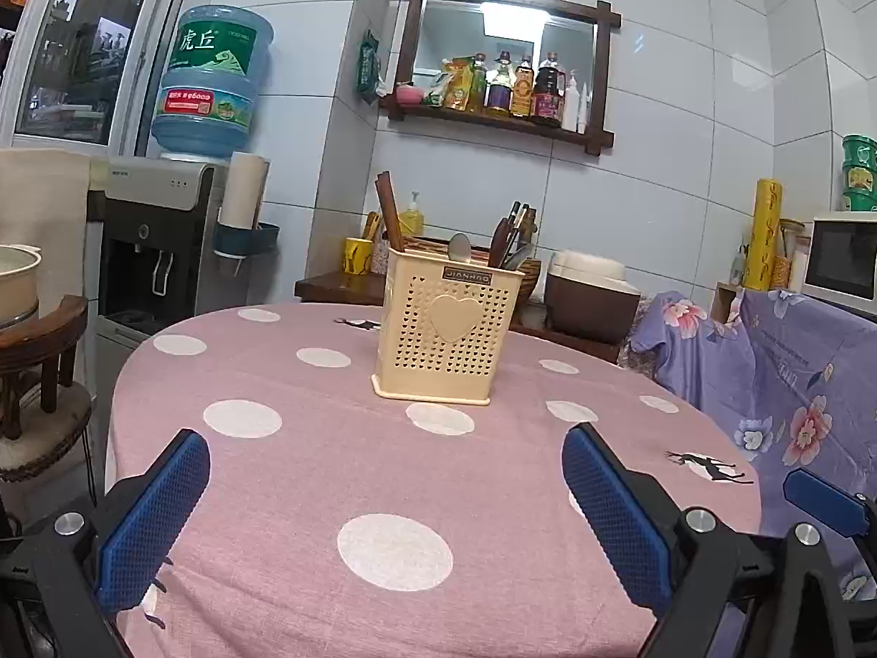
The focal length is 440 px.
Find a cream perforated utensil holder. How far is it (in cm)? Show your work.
Location: (442, 323)
Edge pixels: (382, 321), (504, 338)
Span in the image = sqrt((504 - 382)**2 + (338 - 321)**2) = 123 px
Real span ~ 13.5 cm
Depth = focal length * real span / span in the image = 440 * 13.5 / 123 = 48.3 cm
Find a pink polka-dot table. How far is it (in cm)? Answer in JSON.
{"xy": [357, 489], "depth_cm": 29.5}
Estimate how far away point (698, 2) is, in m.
1.04
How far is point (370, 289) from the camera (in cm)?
111.6
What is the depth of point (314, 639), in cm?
16.4
